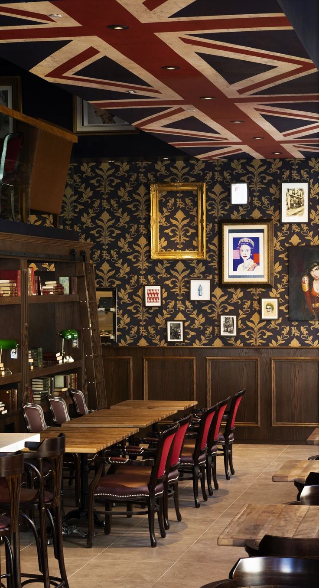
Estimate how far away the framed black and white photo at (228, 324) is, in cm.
1093.8
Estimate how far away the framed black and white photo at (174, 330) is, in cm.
1110.9
